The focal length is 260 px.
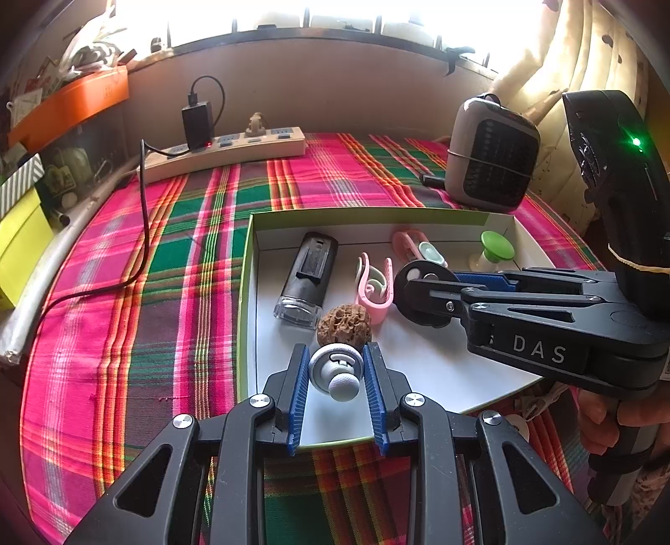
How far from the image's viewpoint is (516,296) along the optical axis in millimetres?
89

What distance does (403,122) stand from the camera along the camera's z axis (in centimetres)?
46.1

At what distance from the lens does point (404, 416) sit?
0.245ft

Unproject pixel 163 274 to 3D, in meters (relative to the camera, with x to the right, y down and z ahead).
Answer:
(-0.135, -0.008, 0.171)

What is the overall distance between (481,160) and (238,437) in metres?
0.306

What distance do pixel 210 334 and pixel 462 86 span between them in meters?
0.641

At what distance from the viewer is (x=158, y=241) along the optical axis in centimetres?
19.7

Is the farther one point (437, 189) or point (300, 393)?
point (437, 189)

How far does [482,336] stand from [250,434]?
8.5 centimetres

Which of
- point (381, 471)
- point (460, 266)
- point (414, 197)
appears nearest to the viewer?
point (381, 471)

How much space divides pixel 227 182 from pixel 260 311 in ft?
0.657

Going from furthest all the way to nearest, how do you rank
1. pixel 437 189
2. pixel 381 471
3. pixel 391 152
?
pixel 391 152 → pixel 437 189 → pixel 381 471

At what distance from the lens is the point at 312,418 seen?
118mm

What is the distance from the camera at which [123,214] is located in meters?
0.228

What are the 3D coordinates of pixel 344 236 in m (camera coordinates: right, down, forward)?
(0.007, -0.037, 0.194)

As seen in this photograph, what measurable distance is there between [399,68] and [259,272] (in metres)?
0.499

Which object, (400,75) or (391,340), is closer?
(391,340)

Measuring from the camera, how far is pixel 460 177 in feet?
0.805

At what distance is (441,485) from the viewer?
0.043 metres

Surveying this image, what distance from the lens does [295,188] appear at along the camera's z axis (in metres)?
0.259

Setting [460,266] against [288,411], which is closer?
[288,411]

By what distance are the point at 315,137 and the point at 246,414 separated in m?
0.438

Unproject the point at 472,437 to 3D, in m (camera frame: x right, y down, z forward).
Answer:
(0.042, 0.047, 0.061)
